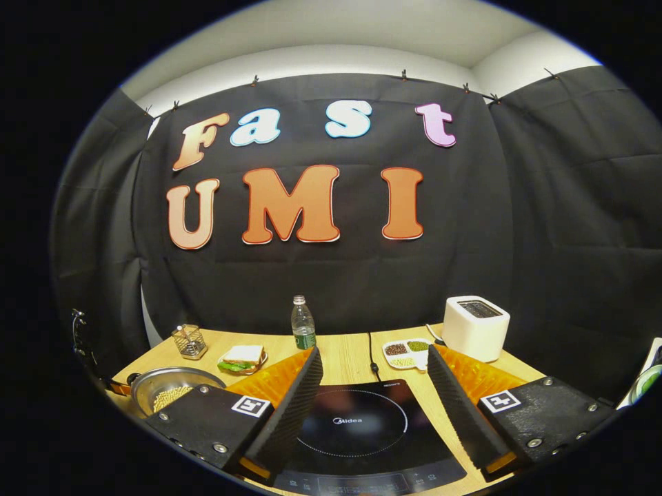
(1) How far does the bottle seen at (303, 322) lie from the point of view of this shot? Answer in centimeters.
Solution: About 55.1 centimetres
(2) If you measured from the camera, how much farther would the table seen at (348, 355) be than the toaster seen at (476, 327)? Answer in centimeters.
Solution: About 20.3 centimetres
(3) Report the depth value at the sandwich seen at (243, 358). Answer in centimeters.
Solution: About 52.1 centimetres
(4) What is the distance between the sandwich seen at (243, 358) and the table seen at (348, 355), measured point to point? Answer in centimeters.
Solution: About 31.6 centimetres
